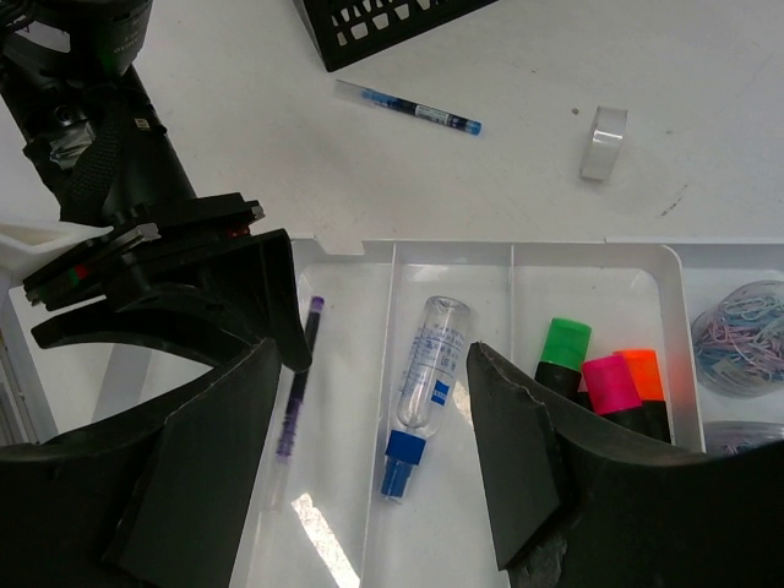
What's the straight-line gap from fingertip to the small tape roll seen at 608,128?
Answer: approx. 10.9 in
